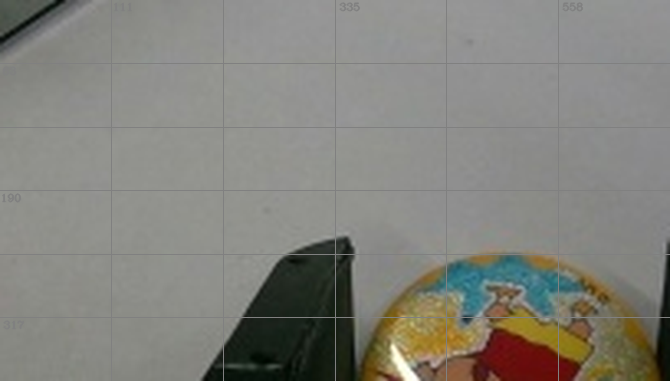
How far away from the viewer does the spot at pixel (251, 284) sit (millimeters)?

119 mm

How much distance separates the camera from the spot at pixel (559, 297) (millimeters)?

104 mm

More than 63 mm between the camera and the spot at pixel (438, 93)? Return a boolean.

true

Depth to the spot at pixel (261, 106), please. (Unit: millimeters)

138 mm

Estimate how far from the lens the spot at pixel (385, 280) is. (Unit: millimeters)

116 mm

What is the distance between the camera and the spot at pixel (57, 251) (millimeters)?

128 mm

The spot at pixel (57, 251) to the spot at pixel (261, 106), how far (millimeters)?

43 mm

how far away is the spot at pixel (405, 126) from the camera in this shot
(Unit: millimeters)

131 mm

